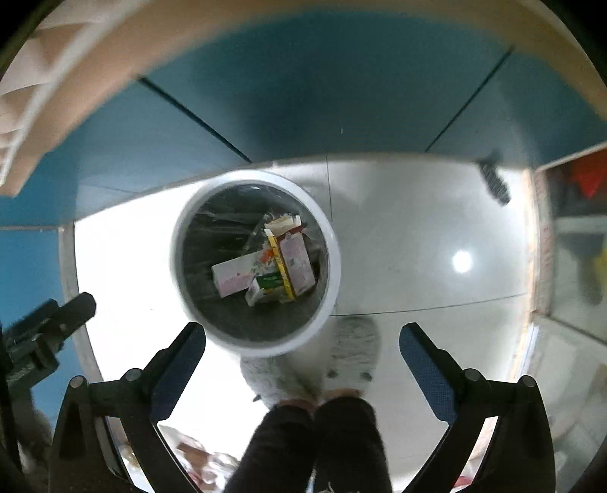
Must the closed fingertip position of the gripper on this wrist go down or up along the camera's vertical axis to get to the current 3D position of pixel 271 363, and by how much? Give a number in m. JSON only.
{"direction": "down", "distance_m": 0.200}

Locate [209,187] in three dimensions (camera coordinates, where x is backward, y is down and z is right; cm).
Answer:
(-26.5, -8.7, -11.7)

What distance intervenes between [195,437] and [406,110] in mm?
1054

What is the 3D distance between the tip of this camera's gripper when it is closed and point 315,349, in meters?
0.408

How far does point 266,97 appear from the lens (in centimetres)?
19.4

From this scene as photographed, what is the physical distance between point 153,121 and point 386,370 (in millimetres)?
622

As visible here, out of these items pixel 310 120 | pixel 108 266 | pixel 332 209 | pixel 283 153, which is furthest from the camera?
pixel 108 266

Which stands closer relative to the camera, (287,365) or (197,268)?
(197,268)

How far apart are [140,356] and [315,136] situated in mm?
814

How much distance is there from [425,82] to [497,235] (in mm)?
447

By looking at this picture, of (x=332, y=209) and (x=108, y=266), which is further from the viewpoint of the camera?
(x=108, y=266)

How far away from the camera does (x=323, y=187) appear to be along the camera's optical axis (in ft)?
1.533

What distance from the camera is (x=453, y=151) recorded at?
1.133 feet

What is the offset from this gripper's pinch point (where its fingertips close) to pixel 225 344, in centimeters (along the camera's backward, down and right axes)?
(-15.1, 7.8, -10.4)

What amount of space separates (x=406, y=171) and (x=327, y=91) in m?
0.315

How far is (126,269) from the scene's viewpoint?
1.873 ft

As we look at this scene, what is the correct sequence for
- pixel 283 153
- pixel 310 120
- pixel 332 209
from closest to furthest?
pixel 310 120 → pixel 283 153 → pixel 332 209

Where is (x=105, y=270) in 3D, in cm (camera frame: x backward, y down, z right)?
(-59.1, 4.5, -68.8)

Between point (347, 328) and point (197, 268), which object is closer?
point (197, 268)

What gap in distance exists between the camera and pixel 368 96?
0.198 m

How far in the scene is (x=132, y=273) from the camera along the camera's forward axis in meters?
0.567

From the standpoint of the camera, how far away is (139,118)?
16.7cm

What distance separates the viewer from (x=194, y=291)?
11.96 inches

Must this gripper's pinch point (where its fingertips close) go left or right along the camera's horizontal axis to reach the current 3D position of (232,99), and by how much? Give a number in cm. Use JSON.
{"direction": "left", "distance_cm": 7.2}

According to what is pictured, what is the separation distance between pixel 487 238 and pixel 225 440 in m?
0.967

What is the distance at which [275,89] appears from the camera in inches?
7.06

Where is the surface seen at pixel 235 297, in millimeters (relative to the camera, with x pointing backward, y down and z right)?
(-361, 63, -111)
